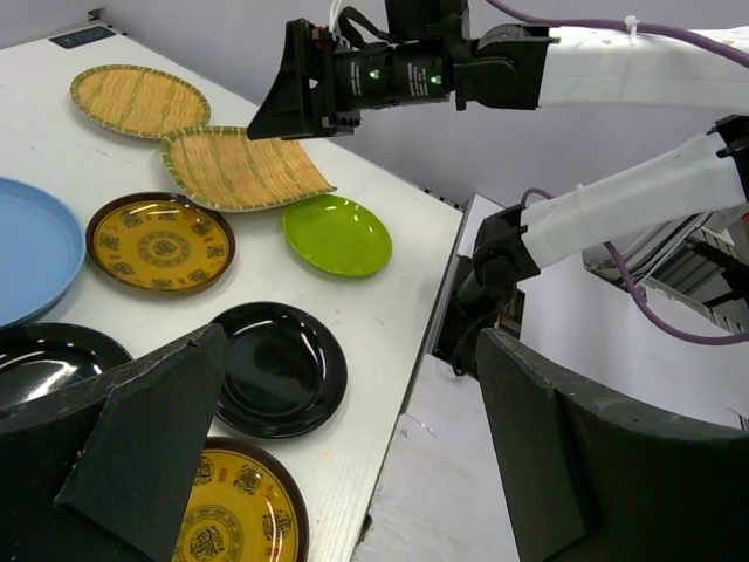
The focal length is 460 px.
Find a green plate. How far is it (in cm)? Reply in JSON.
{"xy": [331, 231], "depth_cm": 62.3}
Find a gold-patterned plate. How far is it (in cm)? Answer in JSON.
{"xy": [246, 515], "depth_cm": 36.6}
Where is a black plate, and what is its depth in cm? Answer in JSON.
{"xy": [287, 375], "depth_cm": 45.9}
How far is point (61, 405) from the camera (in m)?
0.083
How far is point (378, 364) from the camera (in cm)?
51.3
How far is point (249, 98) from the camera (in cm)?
83.4
